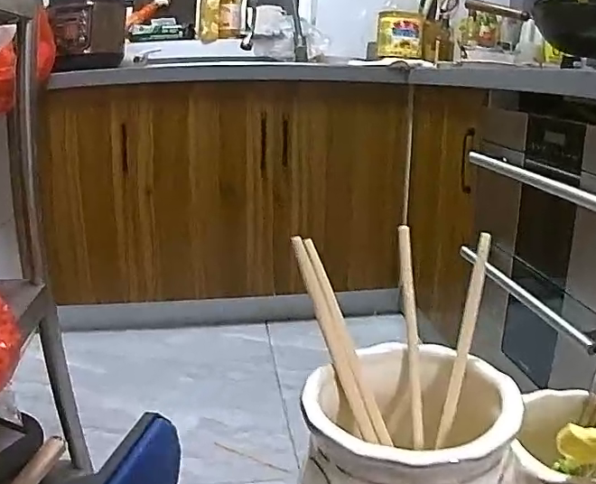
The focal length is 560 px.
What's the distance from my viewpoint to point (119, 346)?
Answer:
1.60 m
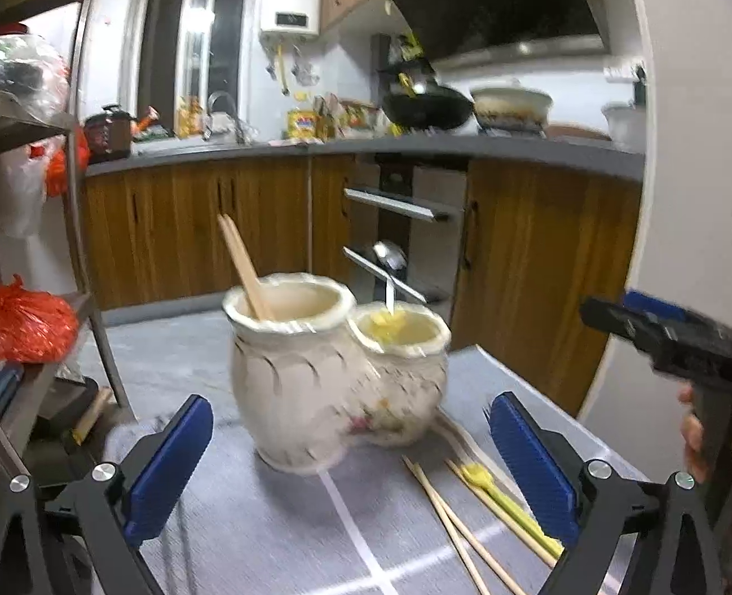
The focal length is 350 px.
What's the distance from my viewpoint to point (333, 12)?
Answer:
1.45 m
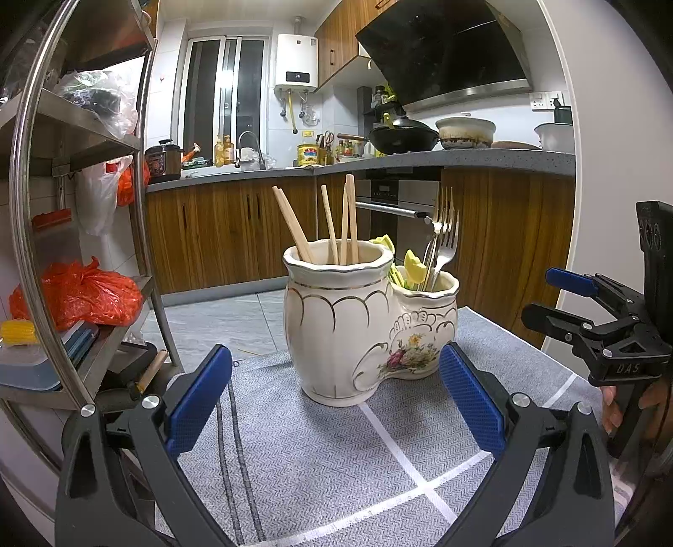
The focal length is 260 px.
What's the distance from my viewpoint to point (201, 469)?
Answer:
0.14 m
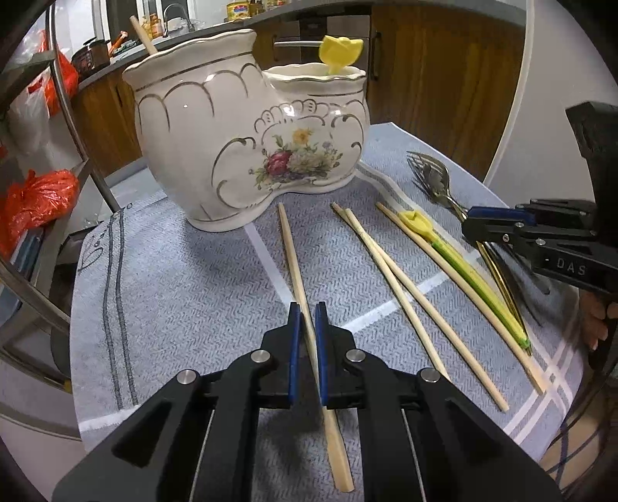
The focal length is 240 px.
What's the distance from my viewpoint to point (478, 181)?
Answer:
0.21 m
